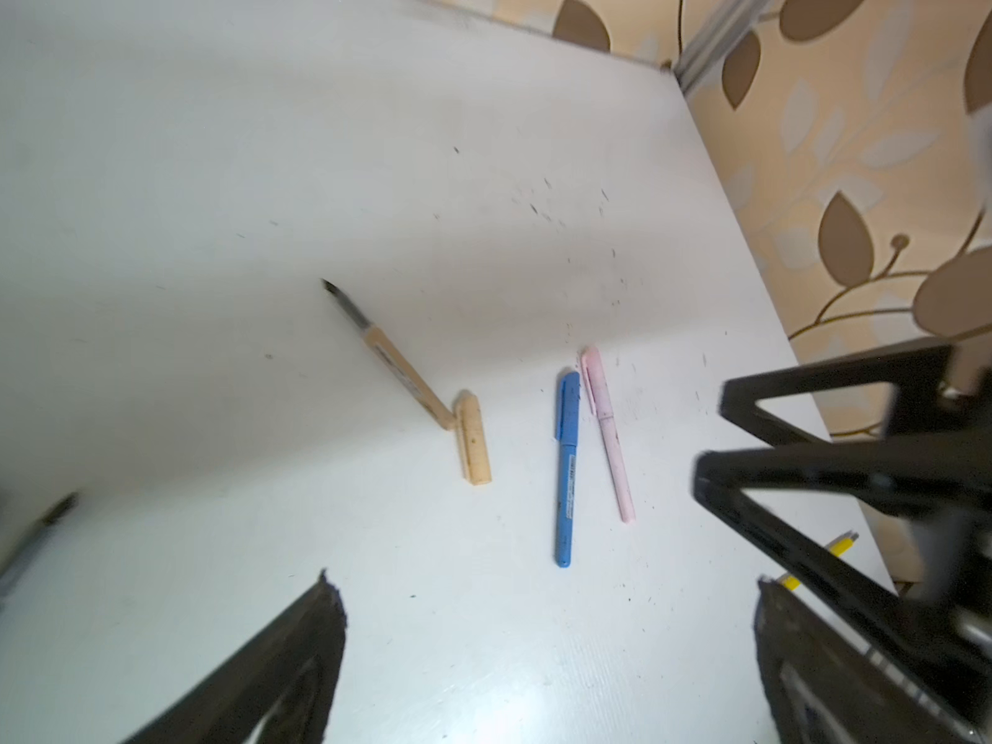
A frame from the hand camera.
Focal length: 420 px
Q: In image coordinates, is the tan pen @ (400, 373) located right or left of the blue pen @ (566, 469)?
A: Left
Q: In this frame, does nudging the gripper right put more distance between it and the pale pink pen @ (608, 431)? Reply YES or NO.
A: NO
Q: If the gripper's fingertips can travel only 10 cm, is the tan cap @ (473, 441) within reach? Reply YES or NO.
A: NO
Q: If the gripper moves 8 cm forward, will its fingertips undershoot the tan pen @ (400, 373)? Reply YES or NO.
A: YES
